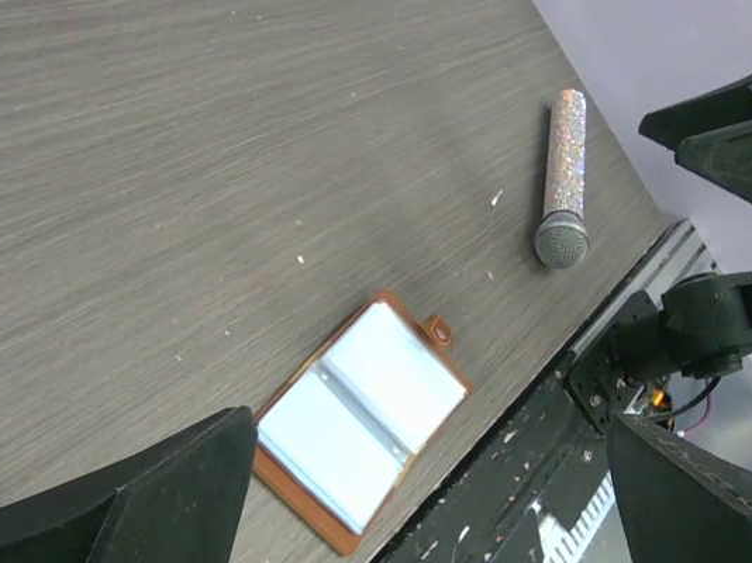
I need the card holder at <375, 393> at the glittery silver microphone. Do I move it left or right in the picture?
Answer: Right.
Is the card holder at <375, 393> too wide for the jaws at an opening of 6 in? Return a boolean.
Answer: False
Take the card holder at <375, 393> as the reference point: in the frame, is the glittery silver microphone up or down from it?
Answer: Up.
